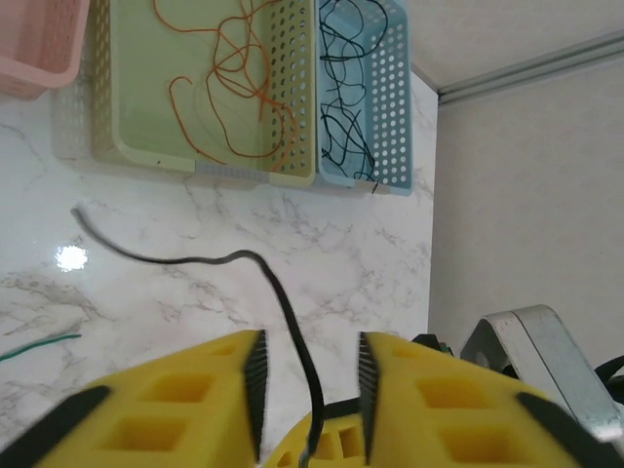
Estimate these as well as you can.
Operator: To grab the pale green plastic basket at (x=139, y=54), do I steer left or right? Reply in plain English.
Robot: Left, as far as I can tell.
Operator: To grab the pink basket at (x=42, y=31), do I steer left or right? Reply in plain English.
Robot: Left, as far as I can tell.
Operator: would 60 centimeters of forward travel leave the gripper short of the pale green plastic basket at (x=139, y=54)
Return a boolean.
Robot: false
Operator: How far vertically does the pink basket at (x=42, y=31) sit from the gripper's forward line, in the gripper's own frame? Reply in plain English.
Robot: A correction of 6.6 centimeters up.
